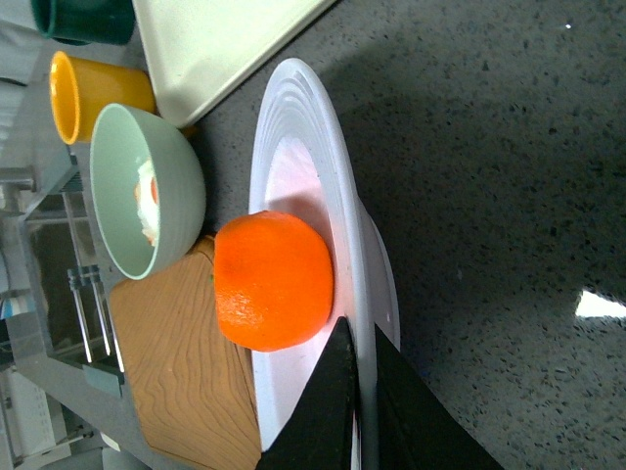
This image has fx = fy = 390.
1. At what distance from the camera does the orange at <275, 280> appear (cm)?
~15.3 centimeters.
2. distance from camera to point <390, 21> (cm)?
~18.3 centimeters.
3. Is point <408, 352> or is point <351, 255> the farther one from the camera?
Point <408, 352>.
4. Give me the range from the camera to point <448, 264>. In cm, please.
~17.7 centimeters.
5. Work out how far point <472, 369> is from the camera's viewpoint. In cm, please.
~17.5 centimeters.
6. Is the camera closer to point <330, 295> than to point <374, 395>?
Nope.
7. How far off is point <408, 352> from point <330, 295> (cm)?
~6.8 centimeters.
